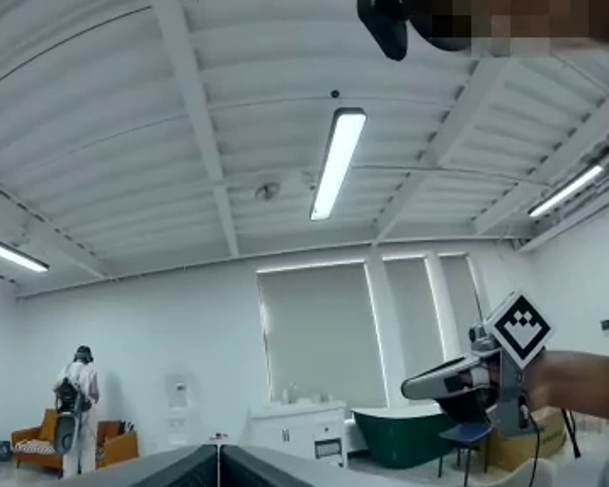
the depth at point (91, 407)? Approximately 1.78 m.
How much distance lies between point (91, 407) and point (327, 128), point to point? Approximately 3.71 m.
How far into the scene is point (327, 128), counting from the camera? Approximately 2.15 m.
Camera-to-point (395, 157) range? Approximately 2.68 m.
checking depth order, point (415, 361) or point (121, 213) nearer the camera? Point (121, 213).
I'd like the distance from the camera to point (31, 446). Approximately 1.33 m.
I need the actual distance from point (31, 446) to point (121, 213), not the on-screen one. Approximately 3.37 m.
